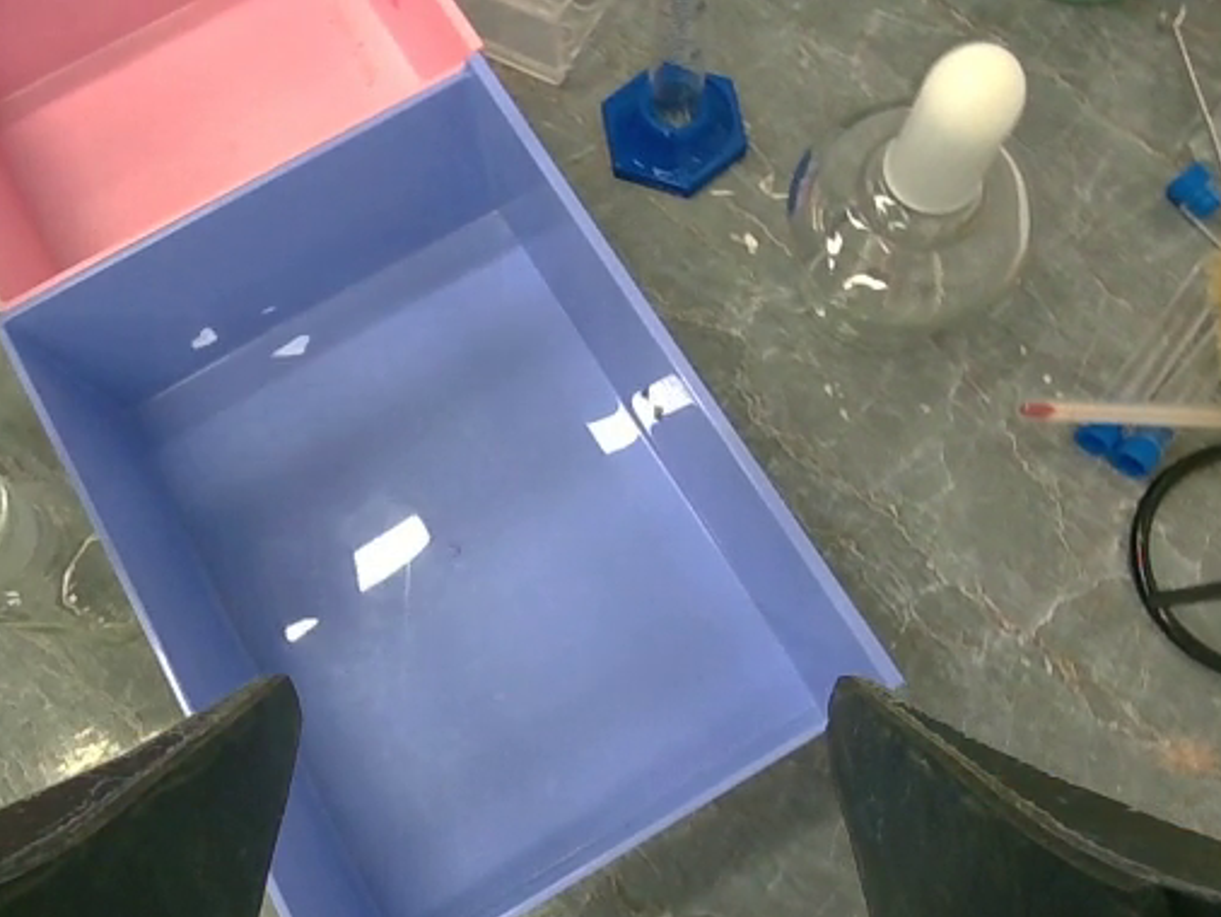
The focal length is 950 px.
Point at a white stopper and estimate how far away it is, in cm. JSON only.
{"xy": [971, 100], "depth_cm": 24.3}
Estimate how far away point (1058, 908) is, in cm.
8.2
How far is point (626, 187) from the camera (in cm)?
35.8
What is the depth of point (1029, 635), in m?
0.314
